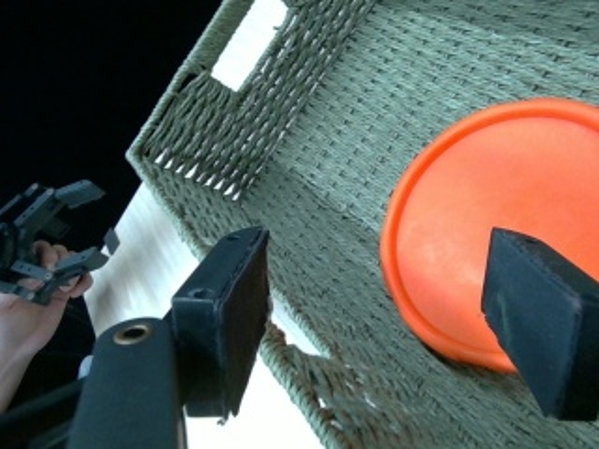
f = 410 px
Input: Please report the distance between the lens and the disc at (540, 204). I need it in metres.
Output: 0.203 metres
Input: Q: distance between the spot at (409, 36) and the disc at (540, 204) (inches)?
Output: 7.5 inches
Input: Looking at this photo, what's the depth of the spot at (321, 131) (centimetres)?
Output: 35.6 centimetres
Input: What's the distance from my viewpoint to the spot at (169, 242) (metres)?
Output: 0.483 metres
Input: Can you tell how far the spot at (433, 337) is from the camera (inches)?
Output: 8.4 inches
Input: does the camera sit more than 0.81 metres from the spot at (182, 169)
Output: no
